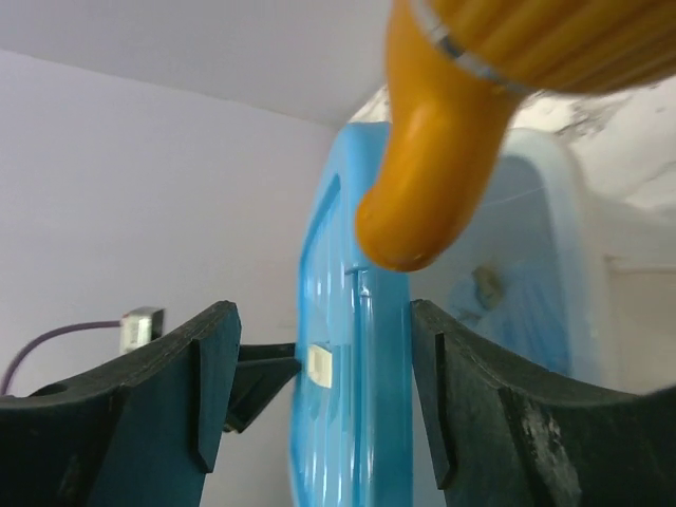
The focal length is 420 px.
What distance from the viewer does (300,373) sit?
16.54 inches

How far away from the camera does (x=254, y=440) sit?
0.777m

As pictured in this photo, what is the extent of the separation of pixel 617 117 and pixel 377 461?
0.351 meters

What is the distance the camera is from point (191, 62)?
0.724m

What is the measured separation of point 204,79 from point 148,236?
0.310 meters

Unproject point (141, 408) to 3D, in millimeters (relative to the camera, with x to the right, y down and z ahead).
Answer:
(-37, 28, 77)

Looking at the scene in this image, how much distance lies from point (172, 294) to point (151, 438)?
72.5 centimetres

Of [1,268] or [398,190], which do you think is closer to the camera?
[398,190]

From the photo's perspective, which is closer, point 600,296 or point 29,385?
point 600,296

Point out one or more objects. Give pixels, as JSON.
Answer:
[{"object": "bin", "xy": [539, 275]}]

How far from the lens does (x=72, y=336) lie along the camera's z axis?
68.2cm

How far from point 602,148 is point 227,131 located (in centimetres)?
68.1

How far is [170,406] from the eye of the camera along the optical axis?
8.9 centimetres

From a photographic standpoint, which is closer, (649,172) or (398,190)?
(398,190)

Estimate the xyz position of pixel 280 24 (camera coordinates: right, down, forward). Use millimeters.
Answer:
(-91, -349, 621)

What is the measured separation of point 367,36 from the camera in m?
0.638

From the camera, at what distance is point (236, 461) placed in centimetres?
76.0

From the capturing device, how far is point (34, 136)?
696 millimetres
